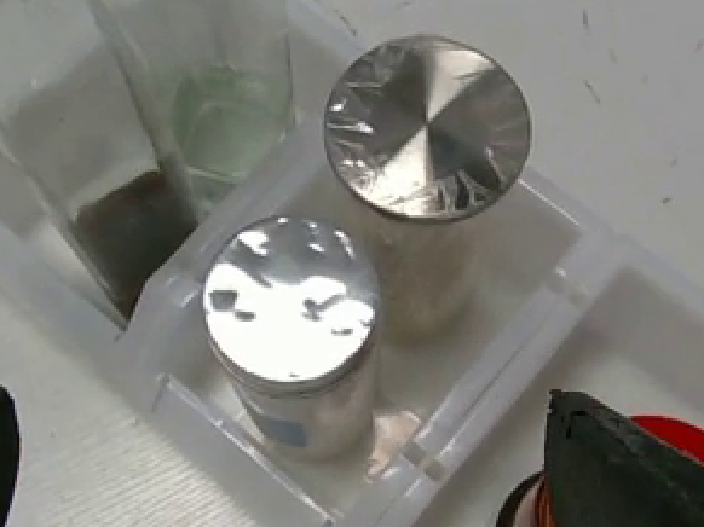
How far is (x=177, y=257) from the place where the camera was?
1.271 ft

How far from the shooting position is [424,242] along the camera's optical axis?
32.9cm

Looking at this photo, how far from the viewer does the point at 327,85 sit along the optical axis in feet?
1.525

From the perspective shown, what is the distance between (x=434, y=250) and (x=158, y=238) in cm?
11.9

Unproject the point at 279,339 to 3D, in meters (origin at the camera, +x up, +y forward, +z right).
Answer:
(-0.024, 0.299, -0.023)

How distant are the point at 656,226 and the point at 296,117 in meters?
0.186

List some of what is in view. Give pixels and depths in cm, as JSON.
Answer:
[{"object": "white tray", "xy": [284, 501], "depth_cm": 38.8}]

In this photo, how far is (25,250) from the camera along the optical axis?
1.397 feet

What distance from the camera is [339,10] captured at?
0.520 metres

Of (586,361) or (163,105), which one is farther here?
(586,361)

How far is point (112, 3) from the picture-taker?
30.9 centimetres

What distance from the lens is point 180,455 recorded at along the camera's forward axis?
433 mm

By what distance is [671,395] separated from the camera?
1.450ft

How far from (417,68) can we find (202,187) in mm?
138

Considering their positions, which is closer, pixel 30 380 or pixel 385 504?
pixel 385 504

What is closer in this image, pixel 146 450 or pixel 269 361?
pixel 269 361

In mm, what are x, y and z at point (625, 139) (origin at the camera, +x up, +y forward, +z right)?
(63, 492, 139)

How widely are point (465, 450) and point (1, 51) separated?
214 millimetres
